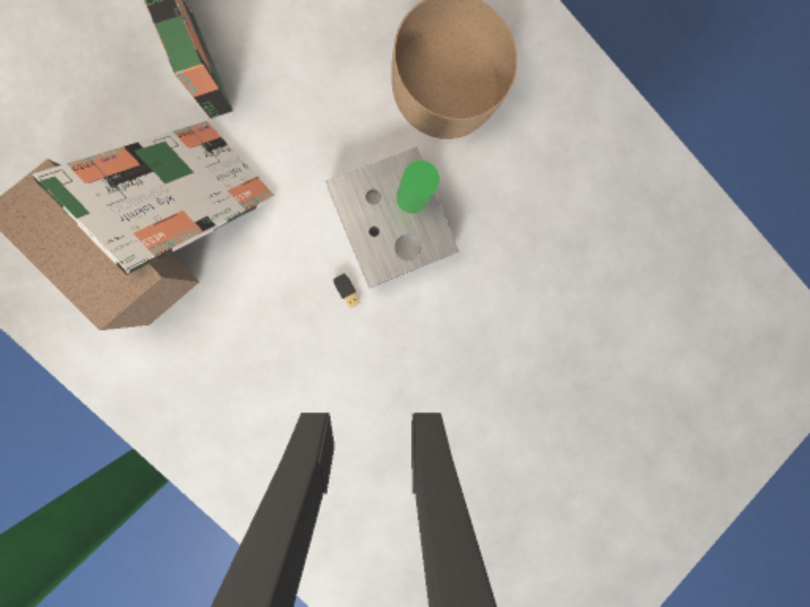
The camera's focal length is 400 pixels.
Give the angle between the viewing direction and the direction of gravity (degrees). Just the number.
7
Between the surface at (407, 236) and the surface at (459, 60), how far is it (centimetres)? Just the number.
19.3
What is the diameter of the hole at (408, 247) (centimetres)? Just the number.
2.5
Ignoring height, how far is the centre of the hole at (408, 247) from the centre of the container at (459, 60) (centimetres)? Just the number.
17.7
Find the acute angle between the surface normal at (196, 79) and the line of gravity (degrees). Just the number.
90
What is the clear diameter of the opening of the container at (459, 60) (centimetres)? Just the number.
11.2
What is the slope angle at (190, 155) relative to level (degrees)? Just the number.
35
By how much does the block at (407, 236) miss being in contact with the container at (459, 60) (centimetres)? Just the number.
2.5
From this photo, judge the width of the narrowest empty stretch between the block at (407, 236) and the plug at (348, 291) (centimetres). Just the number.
1.3
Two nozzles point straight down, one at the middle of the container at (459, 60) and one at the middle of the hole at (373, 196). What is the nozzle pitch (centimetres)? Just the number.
14.6
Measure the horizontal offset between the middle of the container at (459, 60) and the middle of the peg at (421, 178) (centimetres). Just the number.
13.1
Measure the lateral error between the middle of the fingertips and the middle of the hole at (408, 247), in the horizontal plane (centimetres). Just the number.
10.1
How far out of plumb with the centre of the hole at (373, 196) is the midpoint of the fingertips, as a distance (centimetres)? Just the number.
13.9
